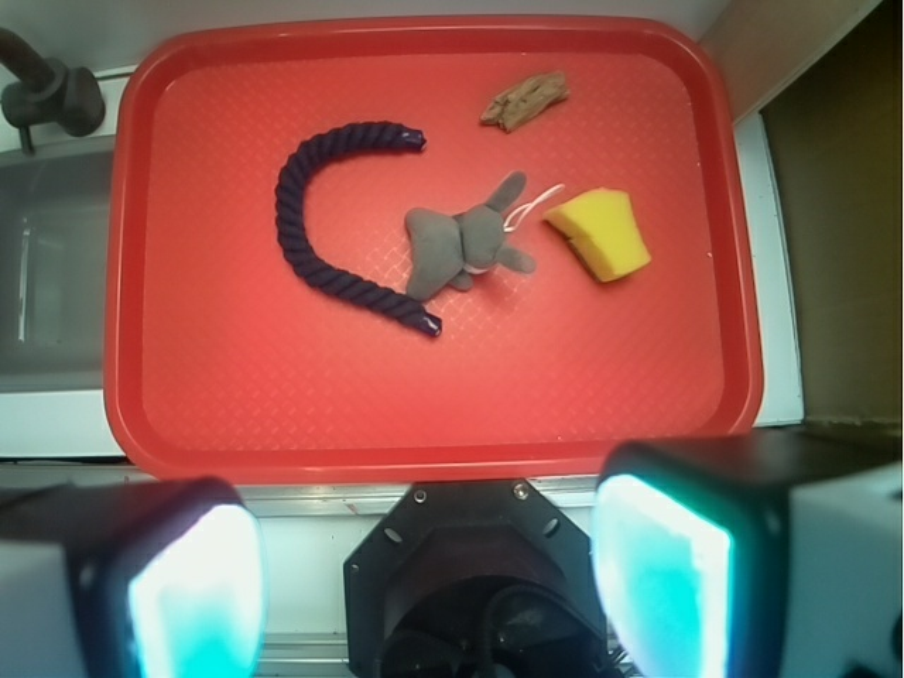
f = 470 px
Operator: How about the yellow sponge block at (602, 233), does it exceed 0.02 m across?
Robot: yes
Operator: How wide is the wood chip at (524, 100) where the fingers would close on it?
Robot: Roughly 0.025 m.
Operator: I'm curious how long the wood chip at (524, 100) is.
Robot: Best guess, 0.063 m.
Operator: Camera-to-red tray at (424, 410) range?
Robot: The red tray at (424, 410) sits about 0.293 m away.
